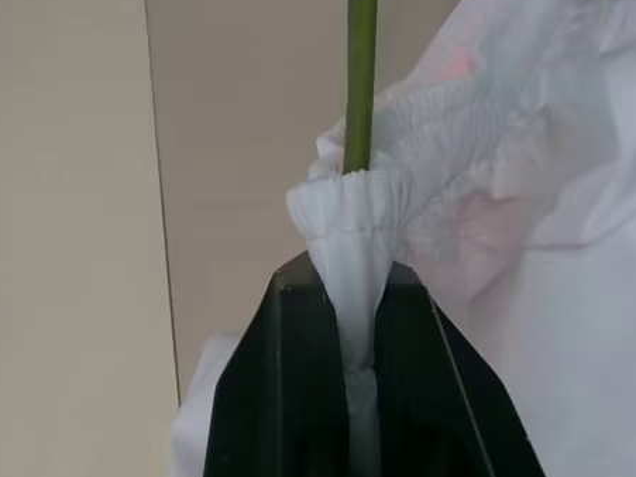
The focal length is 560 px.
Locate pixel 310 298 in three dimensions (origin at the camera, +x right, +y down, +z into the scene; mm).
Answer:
(-1, 8, 72)

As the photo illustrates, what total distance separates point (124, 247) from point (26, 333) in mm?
87

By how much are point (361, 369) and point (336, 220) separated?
0.064 ft

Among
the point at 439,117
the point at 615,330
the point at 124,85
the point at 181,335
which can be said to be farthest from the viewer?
the point at 124,85

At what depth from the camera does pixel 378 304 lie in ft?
0.240

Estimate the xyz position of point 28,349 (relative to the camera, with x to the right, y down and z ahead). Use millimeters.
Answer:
(-176, 68, 326)

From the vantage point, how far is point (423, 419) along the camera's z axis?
0.062 metres

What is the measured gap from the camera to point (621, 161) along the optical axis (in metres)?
0.210

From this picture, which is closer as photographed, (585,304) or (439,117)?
(439,117)

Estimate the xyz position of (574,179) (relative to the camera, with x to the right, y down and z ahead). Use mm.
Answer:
(95, -22, 211)

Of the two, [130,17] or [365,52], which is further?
[130,17]

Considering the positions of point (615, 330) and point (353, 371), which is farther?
point (615, 330)

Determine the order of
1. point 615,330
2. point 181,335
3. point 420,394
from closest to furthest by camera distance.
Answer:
point 420,394
point 615,330
point 181,335

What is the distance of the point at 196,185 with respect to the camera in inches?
12.44

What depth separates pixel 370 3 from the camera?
74 mm

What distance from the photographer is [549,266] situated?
0.207m

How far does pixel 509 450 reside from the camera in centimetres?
6.1

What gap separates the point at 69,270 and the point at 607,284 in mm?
289

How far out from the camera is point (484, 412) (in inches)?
2.52

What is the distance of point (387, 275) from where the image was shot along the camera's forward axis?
2.95 inches

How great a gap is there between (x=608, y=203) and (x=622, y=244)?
0.016 meters

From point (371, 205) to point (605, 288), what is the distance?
0.160 metres

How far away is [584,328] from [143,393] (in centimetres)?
20.4
